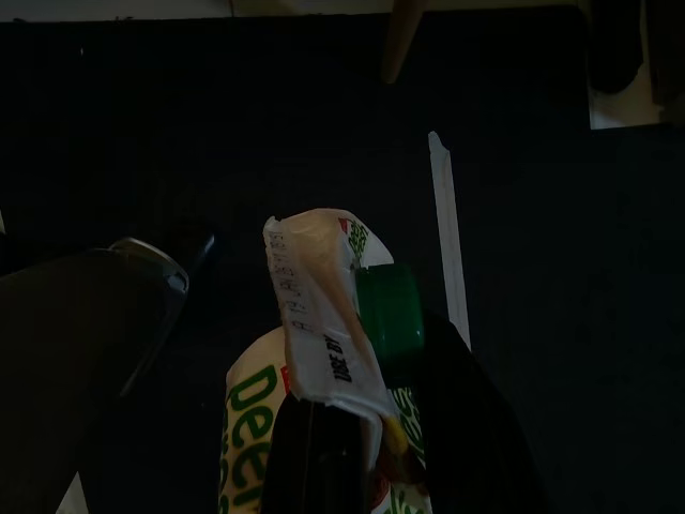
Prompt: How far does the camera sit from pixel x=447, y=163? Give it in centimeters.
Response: approximately 69.5 centimeters

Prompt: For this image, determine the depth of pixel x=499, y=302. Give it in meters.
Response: approximately 0.724 meters

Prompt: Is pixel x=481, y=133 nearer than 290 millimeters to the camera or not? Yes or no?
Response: no

